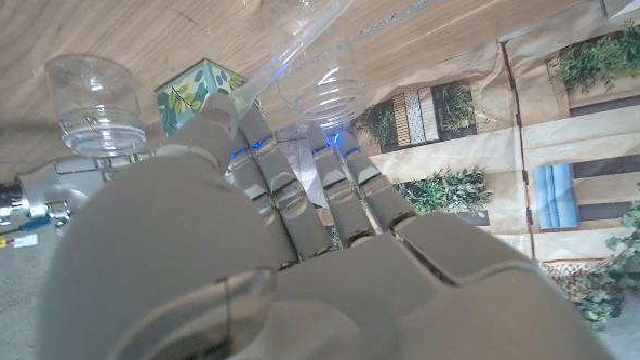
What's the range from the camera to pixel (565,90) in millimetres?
481 mm
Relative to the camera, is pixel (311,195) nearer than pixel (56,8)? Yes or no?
No
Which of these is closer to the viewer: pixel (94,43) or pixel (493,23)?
Pixel (94,43)
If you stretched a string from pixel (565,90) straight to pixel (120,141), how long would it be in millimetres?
757 mm
